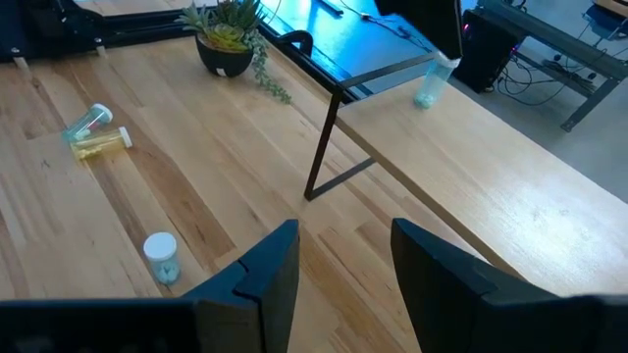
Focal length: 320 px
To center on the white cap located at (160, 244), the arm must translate left.
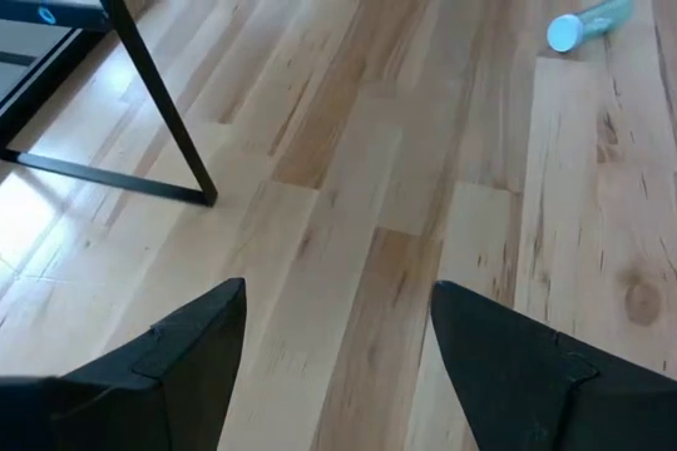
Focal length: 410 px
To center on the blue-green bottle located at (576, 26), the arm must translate right.
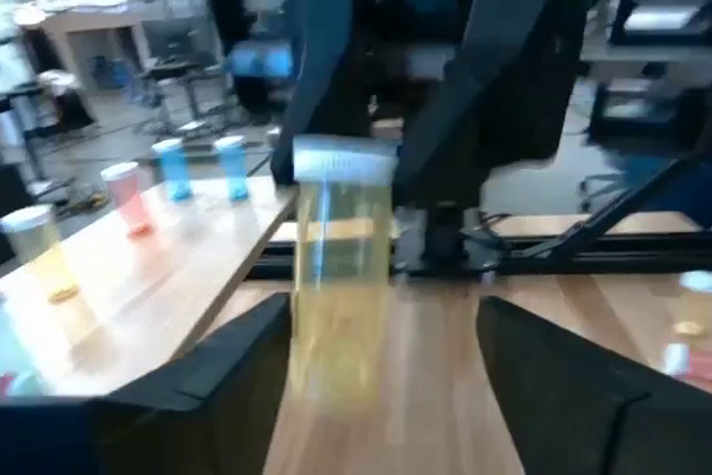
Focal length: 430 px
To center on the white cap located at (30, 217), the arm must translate left.
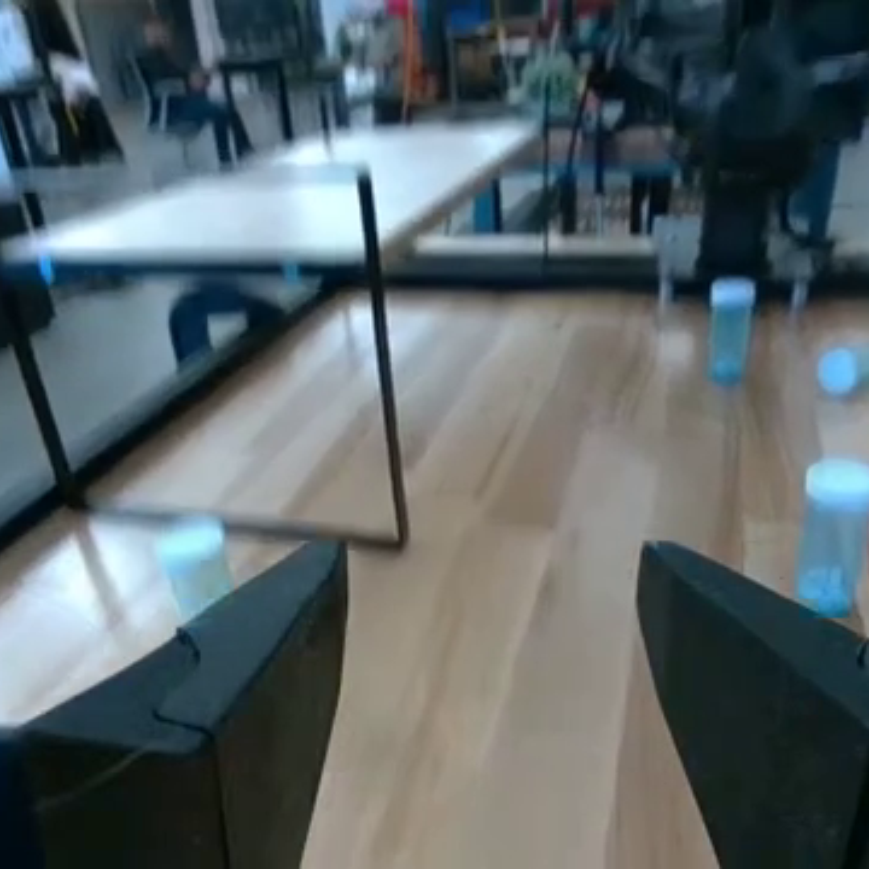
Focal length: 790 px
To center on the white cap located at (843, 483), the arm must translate right.
